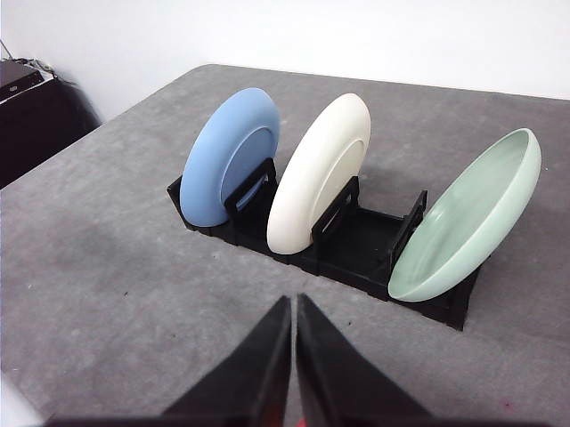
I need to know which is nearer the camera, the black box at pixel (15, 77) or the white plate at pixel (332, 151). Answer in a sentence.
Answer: That's the white plate.
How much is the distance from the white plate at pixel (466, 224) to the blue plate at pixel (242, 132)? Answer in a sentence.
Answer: It's about 10.7 inches.
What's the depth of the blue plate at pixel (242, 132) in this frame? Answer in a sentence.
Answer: The camera is 18.8 inches from the blue plate at pixel (242, 132).
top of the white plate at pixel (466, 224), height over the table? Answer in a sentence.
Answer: Its top is 6.9 inches up.
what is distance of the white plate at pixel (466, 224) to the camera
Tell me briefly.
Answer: Approximately 17.3 inches.
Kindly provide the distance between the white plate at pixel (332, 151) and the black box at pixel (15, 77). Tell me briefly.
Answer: Around 65.8 inches.
